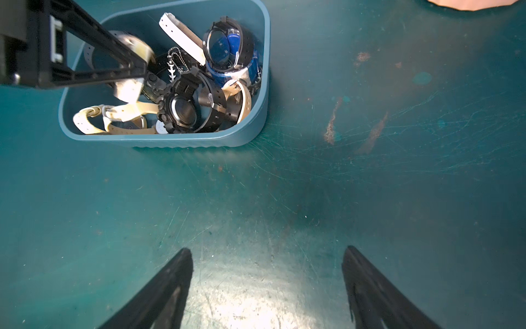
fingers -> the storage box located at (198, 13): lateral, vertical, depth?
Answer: left: 82 mm, up: 137 mm, forward: 218 mm
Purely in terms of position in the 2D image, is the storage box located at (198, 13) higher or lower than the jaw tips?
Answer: higher
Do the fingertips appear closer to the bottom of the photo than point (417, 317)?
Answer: no
